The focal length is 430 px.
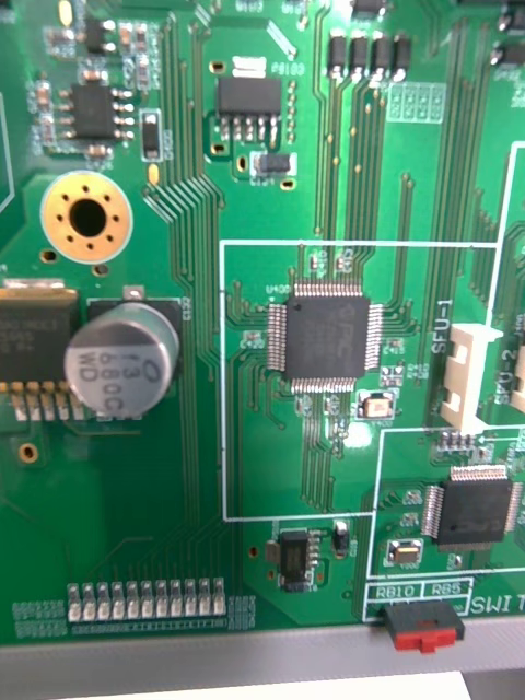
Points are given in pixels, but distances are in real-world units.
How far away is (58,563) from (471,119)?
7.5 centimetres

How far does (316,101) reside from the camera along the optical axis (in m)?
0.045

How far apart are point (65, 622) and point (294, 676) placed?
36 mm

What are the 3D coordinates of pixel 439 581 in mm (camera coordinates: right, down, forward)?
(27, 34, 63)

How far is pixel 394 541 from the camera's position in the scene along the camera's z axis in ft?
0.198

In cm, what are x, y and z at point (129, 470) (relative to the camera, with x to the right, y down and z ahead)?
(-1.6, 1.5, 5.5)

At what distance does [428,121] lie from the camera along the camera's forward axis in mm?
47

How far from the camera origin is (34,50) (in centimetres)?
4.2

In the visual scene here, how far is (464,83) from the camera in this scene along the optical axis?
0.150ft

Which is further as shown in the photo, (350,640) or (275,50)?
(350,640)

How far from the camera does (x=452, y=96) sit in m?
0.046

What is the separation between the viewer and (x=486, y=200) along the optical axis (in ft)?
0.161

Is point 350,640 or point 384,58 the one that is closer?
point 384,58

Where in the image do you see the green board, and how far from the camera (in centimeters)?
(164, 438), 5.4 centimeters

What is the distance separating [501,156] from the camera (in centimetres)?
4.8

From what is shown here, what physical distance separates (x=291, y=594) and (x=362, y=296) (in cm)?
4.4
